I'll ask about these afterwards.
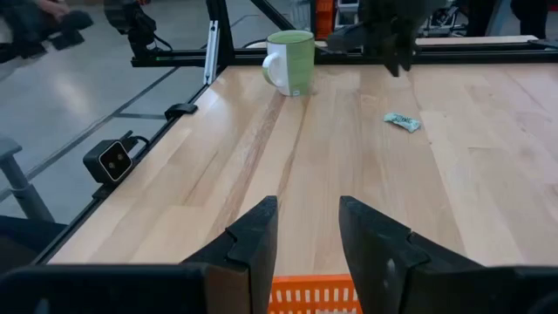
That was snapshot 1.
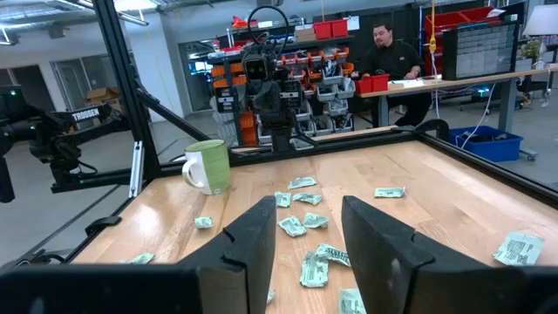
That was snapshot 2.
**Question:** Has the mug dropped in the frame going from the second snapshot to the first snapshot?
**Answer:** no

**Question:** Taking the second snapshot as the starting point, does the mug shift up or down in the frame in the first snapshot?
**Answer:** up

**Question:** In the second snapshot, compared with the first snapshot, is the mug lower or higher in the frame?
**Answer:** lower

